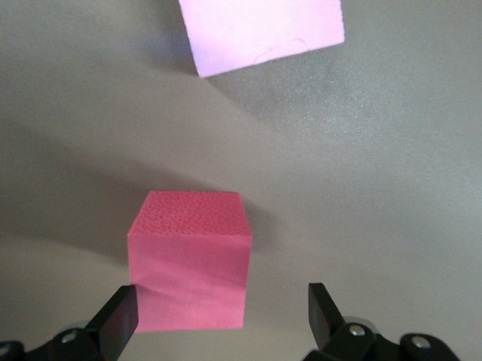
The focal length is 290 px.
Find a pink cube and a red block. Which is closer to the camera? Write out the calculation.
Pink cube: pixel (263, 31), depth ≈ 11.5 cm
Red block: pixel (192, 256), depth ≈ 14.2 cm
Comparison: 11.5 < 14.2
Answer: pink cube
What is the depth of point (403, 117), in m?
0.19
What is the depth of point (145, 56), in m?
0.16
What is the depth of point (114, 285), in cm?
20.9
